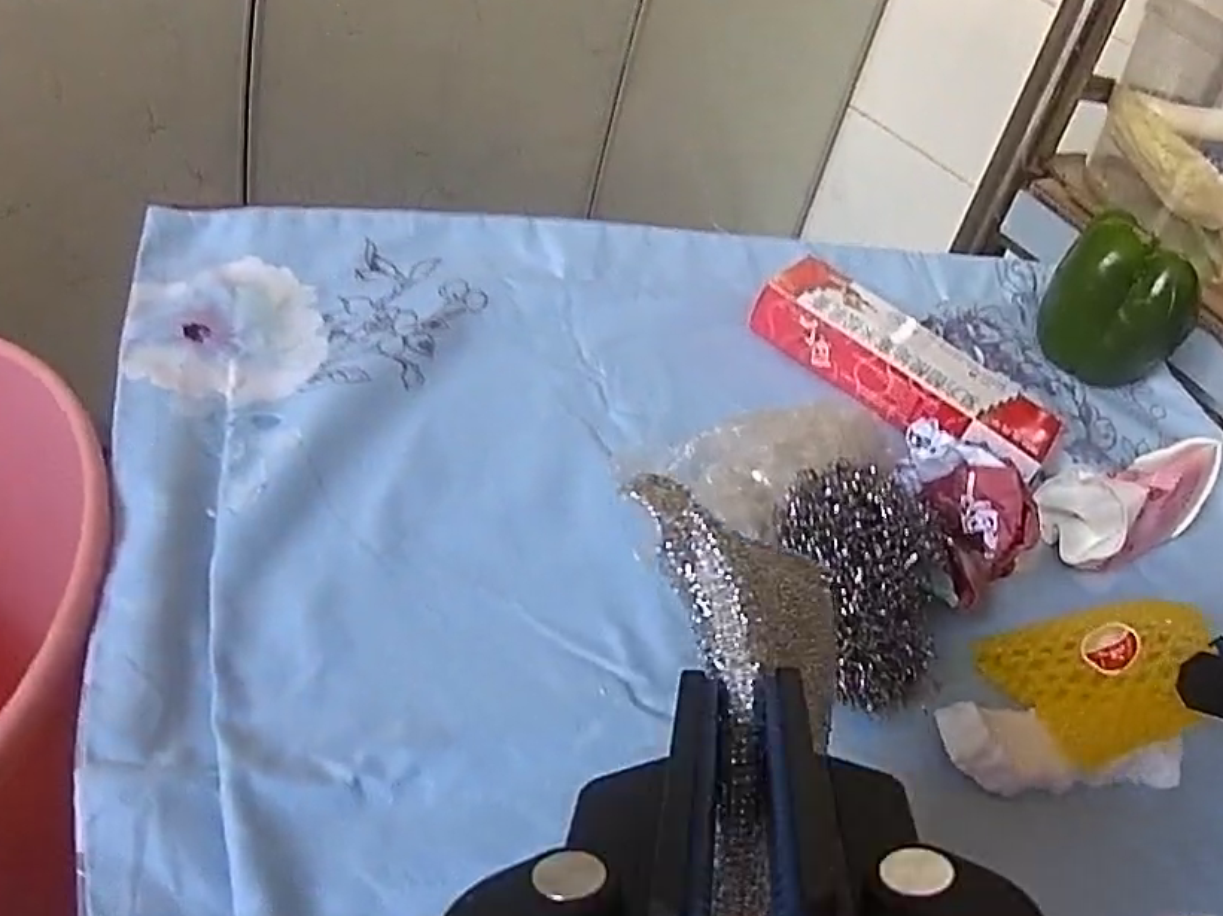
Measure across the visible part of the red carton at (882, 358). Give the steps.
True size ≈ 13.6 cm
Opposite edges: (765, 283), (1043, 461)
Size in pixels = √((1043 − 765)² + (461 − 283)²) = 330 px
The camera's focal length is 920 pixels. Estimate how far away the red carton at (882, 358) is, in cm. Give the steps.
Distance = focal length × true size / size in pixels = 920 × 13.6 / 330 = 37.9 cm
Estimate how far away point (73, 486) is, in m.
0.23
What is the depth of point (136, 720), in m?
0.18
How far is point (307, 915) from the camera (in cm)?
17.2
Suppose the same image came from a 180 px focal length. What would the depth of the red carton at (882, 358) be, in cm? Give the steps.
Distance = focal length × true size / size in pixels = 180 × 13.6 / 330 = 7.4 cm
